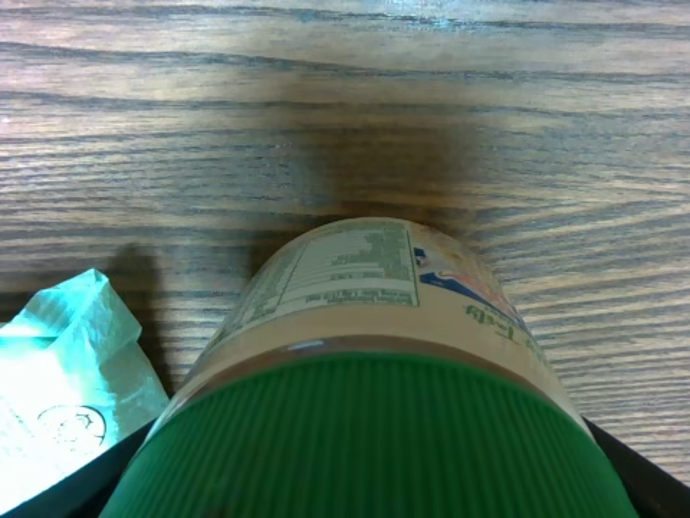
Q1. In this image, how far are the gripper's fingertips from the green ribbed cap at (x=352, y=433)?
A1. 4.4 centimetres

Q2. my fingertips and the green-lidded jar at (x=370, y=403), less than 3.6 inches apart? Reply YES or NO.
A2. YES

